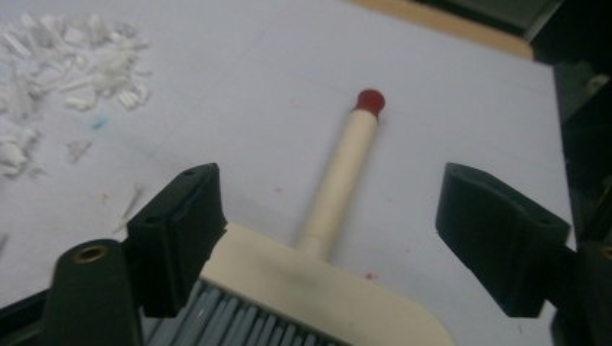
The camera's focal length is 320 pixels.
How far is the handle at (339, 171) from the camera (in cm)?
21.3
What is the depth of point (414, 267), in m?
0.186
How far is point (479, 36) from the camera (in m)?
0.382
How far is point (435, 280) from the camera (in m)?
0.183
